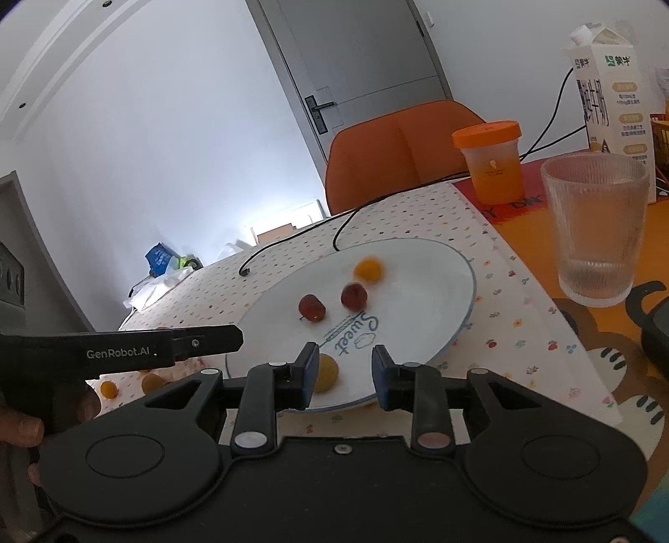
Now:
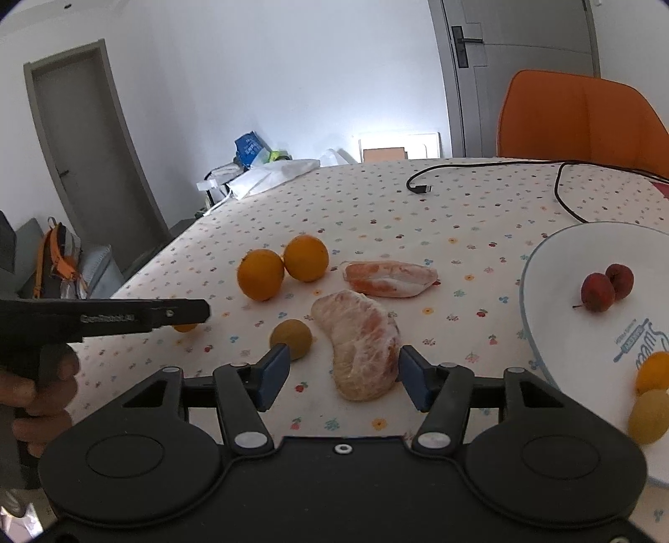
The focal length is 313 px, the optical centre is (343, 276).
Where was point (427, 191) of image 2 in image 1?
[249, 273]
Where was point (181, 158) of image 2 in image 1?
[103, 280]
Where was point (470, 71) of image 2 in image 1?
[330, 134]
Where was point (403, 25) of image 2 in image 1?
[263, 110]
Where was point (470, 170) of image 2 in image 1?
[288, 242]
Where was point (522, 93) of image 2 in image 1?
[341, 153]
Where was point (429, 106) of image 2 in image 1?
[302, 178]
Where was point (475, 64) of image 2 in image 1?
[333, 126]
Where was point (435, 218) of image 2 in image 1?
[246, 291]
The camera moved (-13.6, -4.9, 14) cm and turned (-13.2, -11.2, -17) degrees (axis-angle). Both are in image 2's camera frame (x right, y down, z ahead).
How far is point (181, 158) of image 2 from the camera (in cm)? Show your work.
In image 1: (103, 280)
Lens distortion: too large to triangulate
Estimated depth ≈ 213.3 cm
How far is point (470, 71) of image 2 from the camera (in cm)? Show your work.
In image 1: (330, 134)
Lens distortion: too large to triangulate
Estimated depth ≈ 122.7 cm
